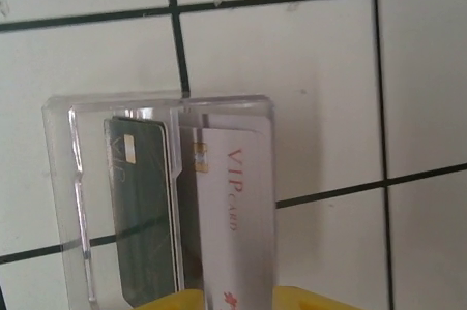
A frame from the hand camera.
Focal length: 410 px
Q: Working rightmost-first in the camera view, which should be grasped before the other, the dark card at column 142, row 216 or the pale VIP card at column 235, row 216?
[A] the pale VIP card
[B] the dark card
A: A
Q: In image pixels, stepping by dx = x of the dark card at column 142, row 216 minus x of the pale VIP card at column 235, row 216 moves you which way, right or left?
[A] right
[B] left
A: B
